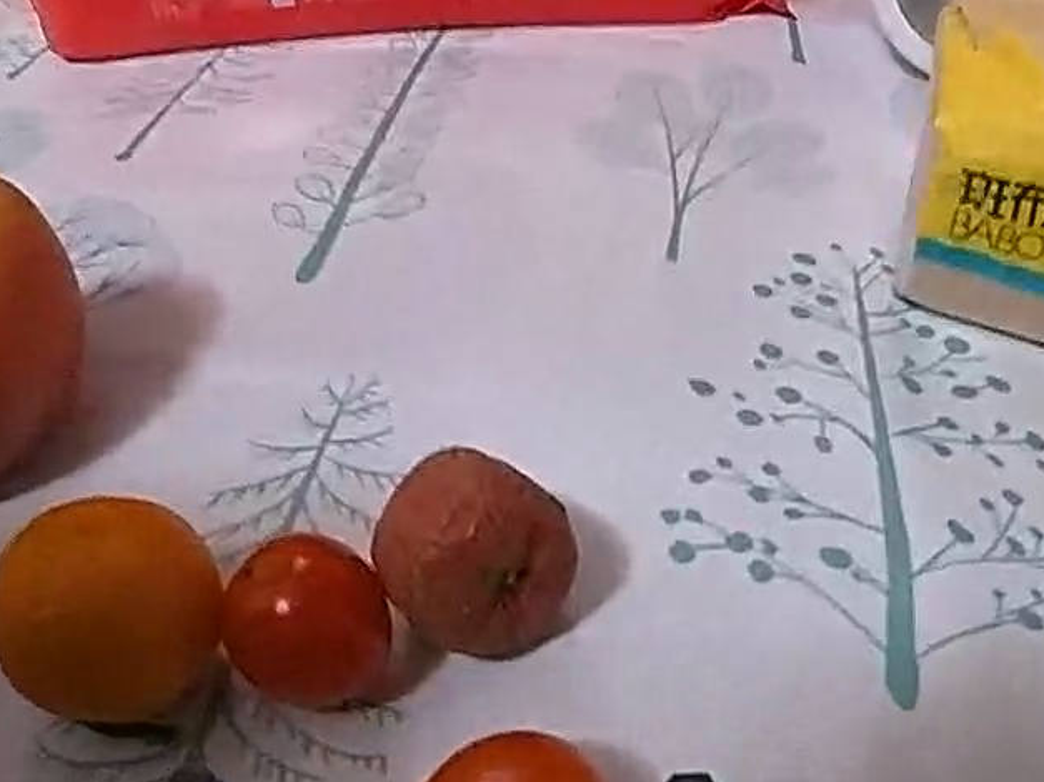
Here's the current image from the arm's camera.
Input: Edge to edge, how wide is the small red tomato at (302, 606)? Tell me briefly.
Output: I'd estimate 2.6 centimeters.
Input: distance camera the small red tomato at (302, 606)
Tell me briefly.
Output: I'd say 15.3 centimeters.
